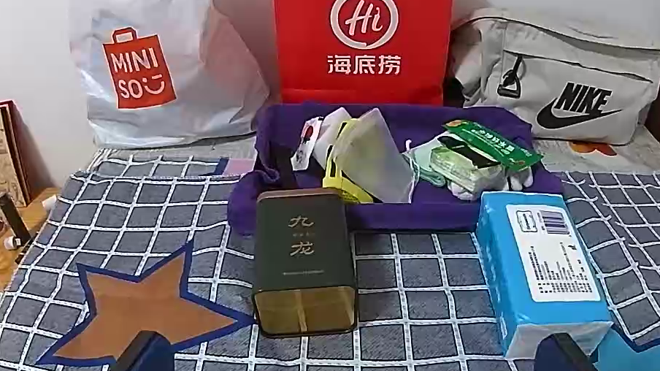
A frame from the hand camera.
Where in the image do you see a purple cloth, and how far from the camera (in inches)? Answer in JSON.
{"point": [410, 215], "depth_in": 17.4}
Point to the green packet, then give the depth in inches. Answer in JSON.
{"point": [490, 142], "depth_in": 20.4}
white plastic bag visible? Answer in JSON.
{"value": true}
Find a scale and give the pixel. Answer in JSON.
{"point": null}
